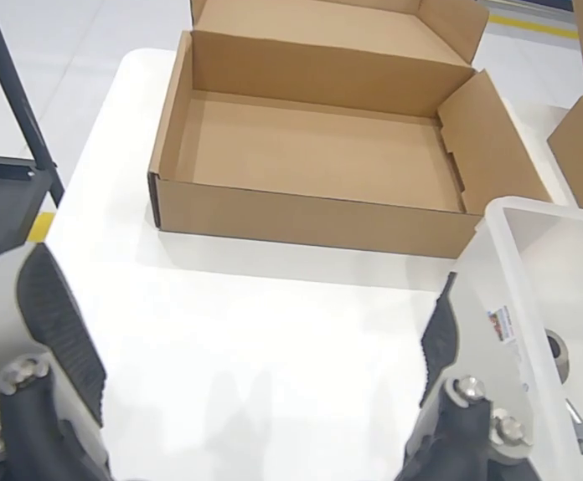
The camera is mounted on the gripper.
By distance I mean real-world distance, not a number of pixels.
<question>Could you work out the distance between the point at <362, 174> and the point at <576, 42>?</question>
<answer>approx 91.1 inches</answer>
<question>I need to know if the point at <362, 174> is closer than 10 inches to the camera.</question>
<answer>No.</answer>
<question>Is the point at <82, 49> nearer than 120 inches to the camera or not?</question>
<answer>Yes.</answer>
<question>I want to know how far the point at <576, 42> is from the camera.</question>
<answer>Maybe 83.0 inches.</answer>
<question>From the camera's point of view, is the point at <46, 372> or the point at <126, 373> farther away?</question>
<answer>I'd go with the point at <126, 373>.</answer>
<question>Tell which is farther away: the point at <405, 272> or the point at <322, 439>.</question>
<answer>Probably the point at <405, 272>.</answer>
